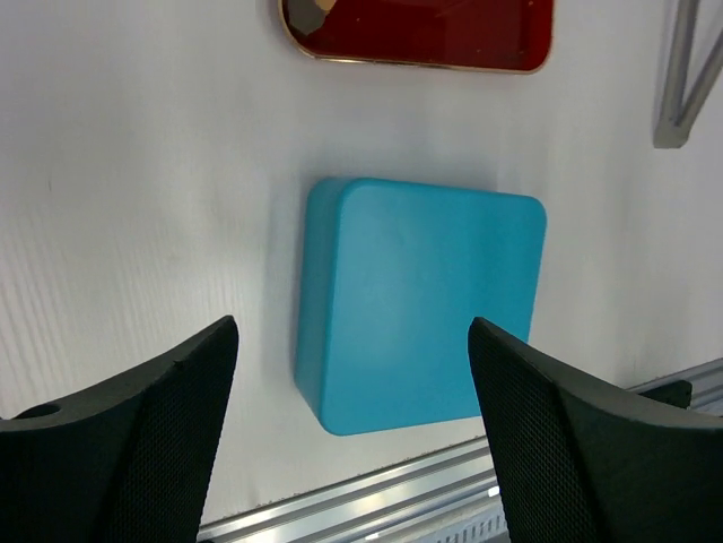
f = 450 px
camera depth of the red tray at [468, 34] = 36.6 cm
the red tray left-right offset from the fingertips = right 9.4 cm
